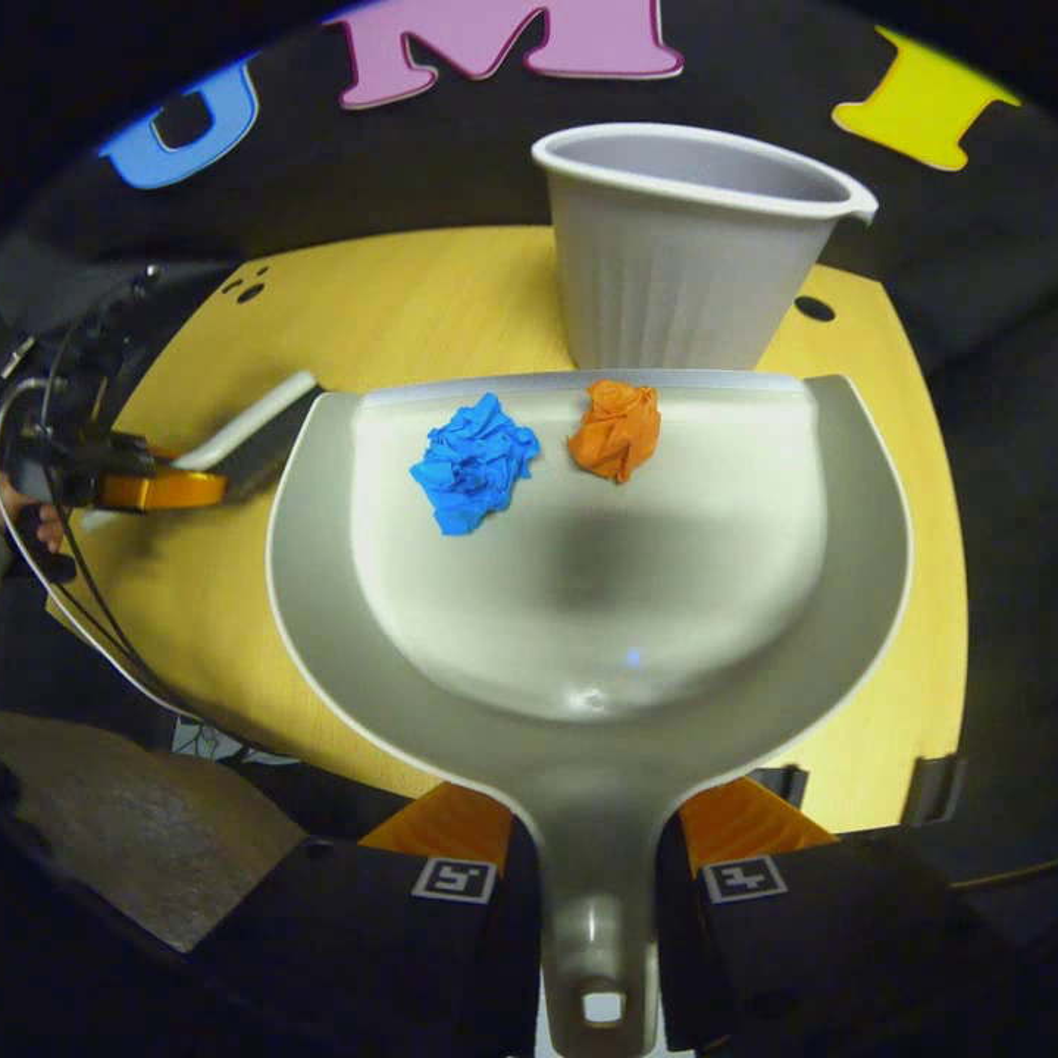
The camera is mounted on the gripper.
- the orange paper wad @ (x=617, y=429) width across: 1 inch.
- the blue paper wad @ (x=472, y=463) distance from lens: 7 inches.
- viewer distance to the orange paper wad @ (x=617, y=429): 6 inches.
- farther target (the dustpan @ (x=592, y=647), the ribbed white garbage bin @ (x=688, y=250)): The ribbed white garbage bin.
